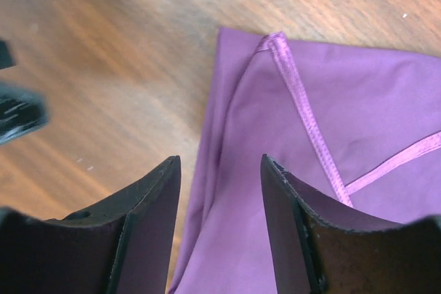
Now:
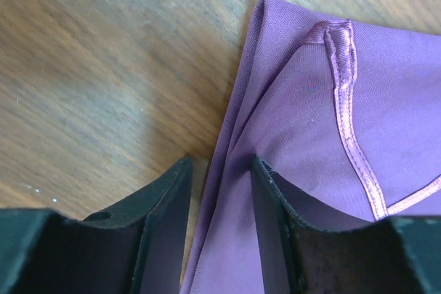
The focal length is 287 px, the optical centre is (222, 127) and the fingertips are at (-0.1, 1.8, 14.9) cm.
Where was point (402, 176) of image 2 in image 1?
[354, 160]
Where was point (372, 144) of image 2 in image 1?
[325, 132]
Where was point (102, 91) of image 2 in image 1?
[124, 89]
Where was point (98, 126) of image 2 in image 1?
[120, 114]
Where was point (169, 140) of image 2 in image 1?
[168, 125]
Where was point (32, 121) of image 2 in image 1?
[79, 110]
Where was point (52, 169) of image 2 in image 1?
[91, 144]
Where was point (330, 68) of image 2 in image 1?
[276, 65]
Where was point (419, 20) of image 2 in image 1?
[351, 36]
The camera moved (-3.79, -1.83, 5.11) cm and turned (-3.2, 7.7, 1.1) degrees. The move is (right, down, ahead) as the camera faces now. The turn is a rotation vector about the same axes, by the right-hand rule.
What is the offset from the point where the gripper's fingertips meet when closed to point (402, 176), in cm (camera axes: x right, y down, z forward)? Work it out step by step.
Same point in image 1: (354, 160)
Lens distortion: small
With the camera's turn undone = (354, 160) rotated by (3.2, -7.7, -1.1) degrees = (310, 141)
Disparity in x = 310 - 402 = -92 px
Pixels from centre = 310 - 222 = 88 px
Depth = (focal length · move right - pixels from centre · move ahead) / disparity = (287 · (-3.79) - 88 · 5.11) / (-92) = (-1087.73 - 449.68) / (-92) = -1537.41 / (-92) = 16.7 cm
Right of the camera ≈ 10.7 cm
Down from the camera ≈ 2.9 cm
From the fingertips = (right, down, depth) - fingertips = (10.7, 2.9, 16.7) - (-0.1, 1.8, 14.9) = (10.8, 1.1, 1.8) cm
If I closed now, would that point be between the fingertips? no
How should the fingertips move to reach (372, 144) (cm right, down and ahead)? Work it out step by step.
Same point in image 1: (325, 132)
Lens distortion: small
With the camera's turn undone = (325, 132) rotated by (3.2, -7.7, -1.1) degrees = (283, 115)
Disparity in x = 283 - 372 = -89 px
Pixels from centre = 283 - 222 = 61 px
Depth = (focal length · move right - pixels from centre · move ahead) / disparity = (287 · (-3.79) - 61 · 5.11) / (-89) = (-1087.73 - 311.71) / (-89) = -1399.44 / (-89) = 15.7 cm
Right of the camera = (x - centre x) · depth / focal length = (372 - 222) · 15.7 / 287 = 8.2 cm
Down from the camera = (y - centre y) · depth / focal length = (144 - 127) · 15.7 / 287 = 0.9 cm
From the fingertips = (right, down, depth) - fingertips = (8.2, 0.9, 15.7) - (-0.1, 1.8, 14.9) = (8.3, -0.9, 0.8) cm
If I closed now, would that point be between the fingertips? no
